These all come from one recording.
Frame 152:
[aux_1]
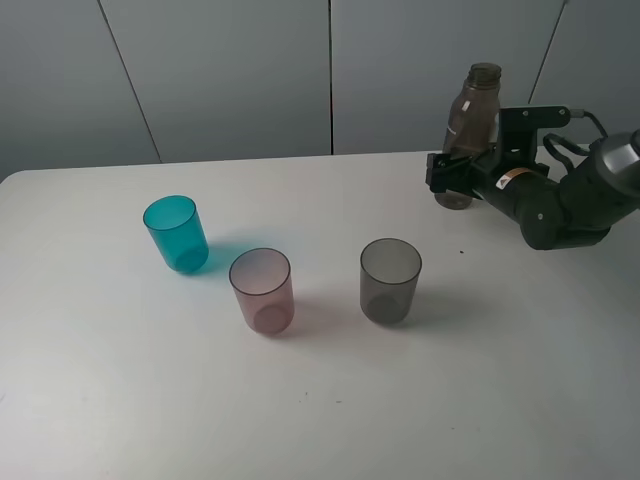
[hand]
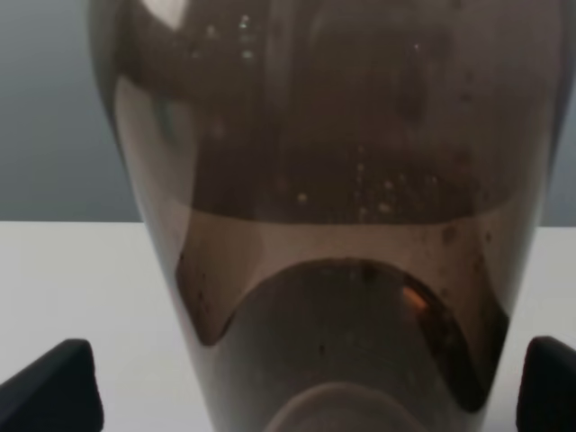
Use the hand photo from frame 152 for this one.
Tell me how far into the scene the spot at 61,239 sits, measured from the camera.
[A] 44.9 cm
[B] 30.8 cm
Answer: [B]
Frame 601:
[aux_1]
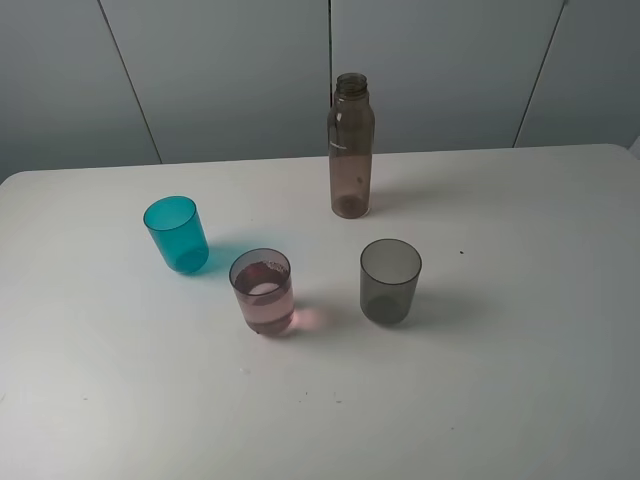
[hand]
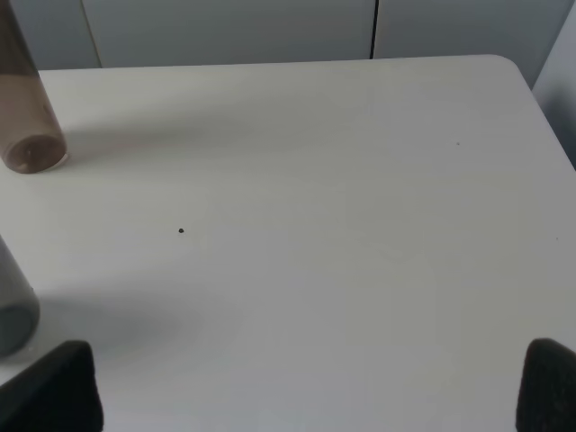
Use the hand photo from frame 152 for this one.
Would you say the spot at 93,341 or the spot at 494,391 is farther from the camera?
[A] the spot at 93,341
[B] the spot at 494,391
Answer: [A]
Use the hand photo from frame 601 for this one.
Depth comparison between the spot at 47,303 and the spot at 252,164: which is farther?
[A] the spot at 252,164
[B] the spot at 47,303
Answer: [A]
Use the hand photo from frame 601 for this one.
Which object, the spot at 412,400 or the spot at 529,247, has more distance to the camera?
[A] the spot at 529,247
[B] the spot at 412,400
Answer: [A]
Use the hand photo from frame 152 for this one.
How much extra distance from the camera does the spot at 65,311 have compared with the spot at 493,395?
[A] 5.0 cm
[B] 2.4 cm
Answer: [A]
